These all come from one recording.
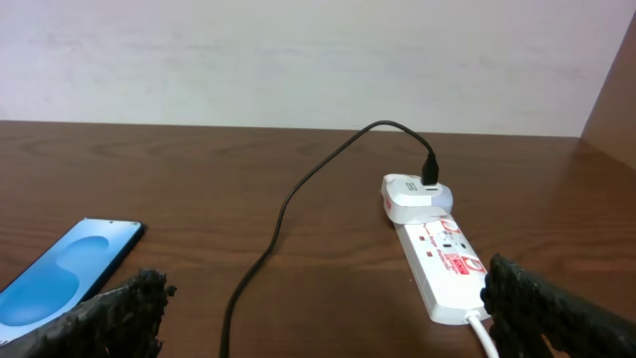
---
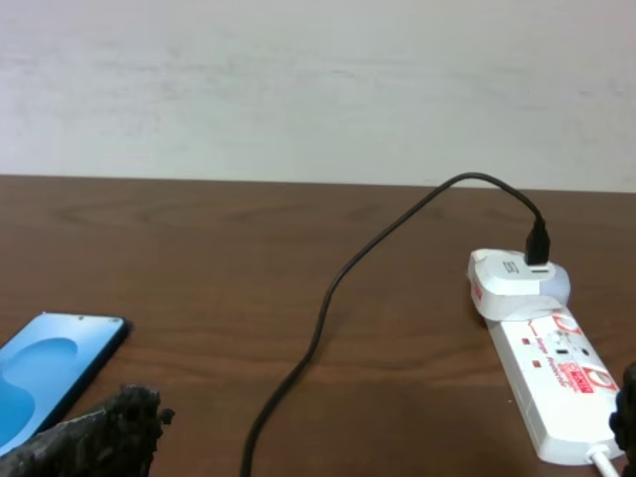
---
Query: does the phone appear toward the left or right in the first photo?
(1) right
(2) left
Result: 2
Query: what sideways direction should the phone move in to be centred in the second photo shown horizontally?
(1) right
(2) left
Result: 1
